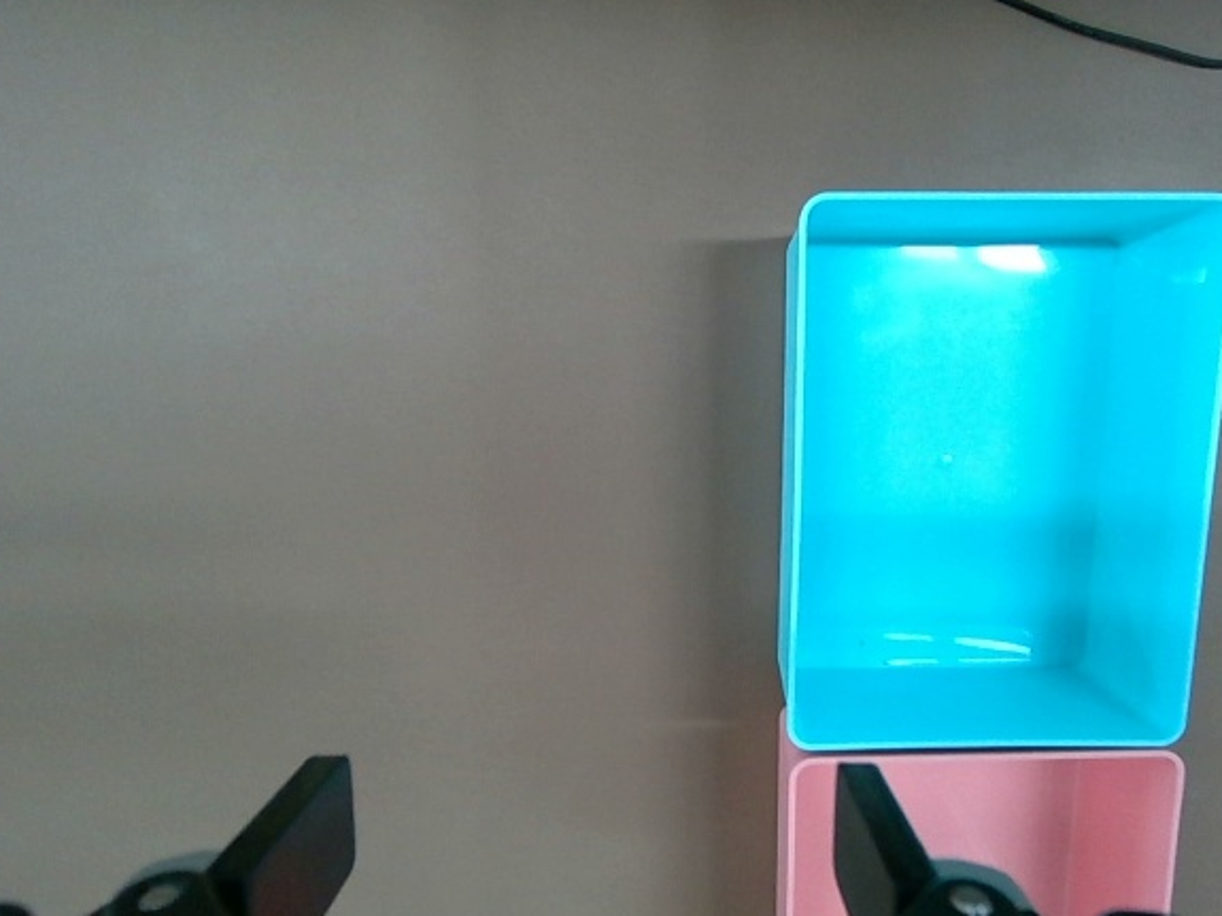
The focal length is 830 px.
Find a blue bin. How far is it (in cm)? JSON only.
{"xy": [1006, 360], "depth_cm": 55.3}
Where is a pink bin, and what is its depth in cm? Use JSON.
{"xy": [1078, 827], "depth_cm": 59.9}
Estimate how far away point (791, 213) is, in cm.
53.6
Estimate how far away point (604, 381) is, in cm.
55.3
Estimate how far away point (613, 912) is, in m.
0.616
